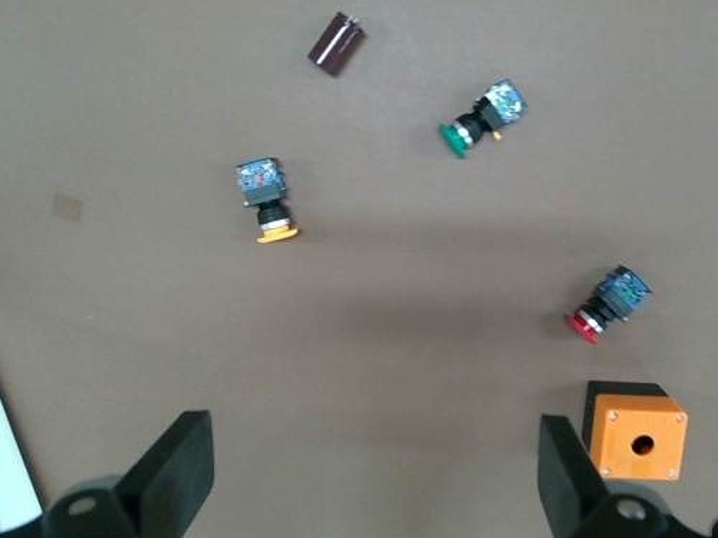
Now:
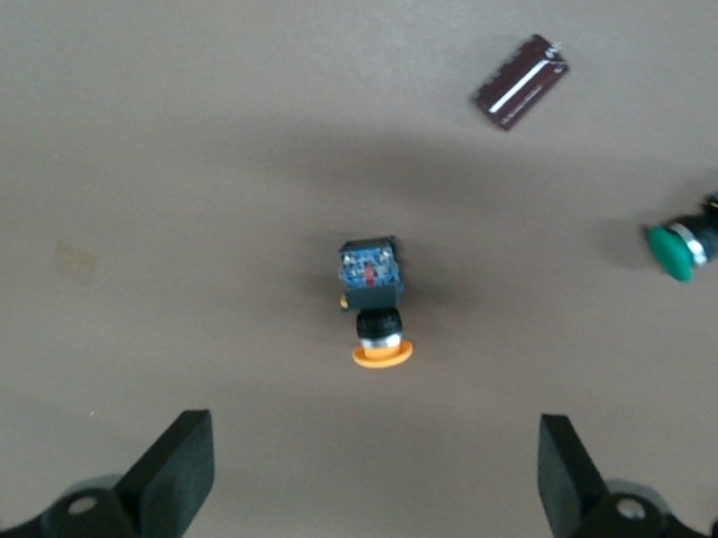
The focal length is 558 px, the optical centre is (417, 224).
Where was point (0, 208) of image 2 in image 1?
[16, 176]
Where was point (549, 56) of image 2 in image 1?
[347, 23]
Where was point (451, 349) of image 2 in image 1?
[328, 232]
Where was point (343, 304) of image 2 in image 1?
[245, 203]
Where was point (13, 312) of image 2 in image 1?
[30, 249]
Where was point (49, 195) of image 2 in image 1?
[47, 163]
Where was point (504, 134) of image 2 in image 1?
[335, 79]
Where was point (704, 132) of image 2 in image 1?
[463, 60]
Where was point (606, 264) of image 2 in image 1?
[419, 157]
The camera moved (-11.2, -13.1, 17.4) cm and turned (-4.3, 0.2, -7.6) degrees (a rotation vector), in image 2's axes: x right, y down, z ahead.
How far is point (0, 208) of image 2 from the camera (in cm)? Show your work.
Same point in image 1: (16, 176)
Lens distortion: small
With the camera's turn undone = (16, 176) rotated by (4.3, -0.2, 7.6) degrees = (21, 80)
Disparity in y = 80 − 208 = -128 px
Pixels from centre = 80 − 224 = -144 px
Depth = (focal length × move down − pixels from centre × move ahead) / disparity = (558 × (-13.1) − (-144) × 17.4) / (-128) = (-7309.8 − (-2505.6)) / (-128) = -4804.2 / (-128) = 37.5 cm
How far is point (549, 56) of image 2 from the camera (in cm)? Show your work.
Same point in image 1: (347, 23)
Lens distortion: small
With the camera's turn undone = (347, 23) rotated by (4.3, -0.2, 7.6) degrees = (374, -34)
Disparity in x = 374 − 549 = -175 px
Pixels from centre = 374 − 417 = -43 px
Depth = (focal length × move right − pixels from centre × move ahead) / disparity = (558 × (-11.2) − (-43) × 17.4) / (-175) = (-6249.6 − (-748.2)) / (-175) = -5501.4 / (-175) = 31.4 cm
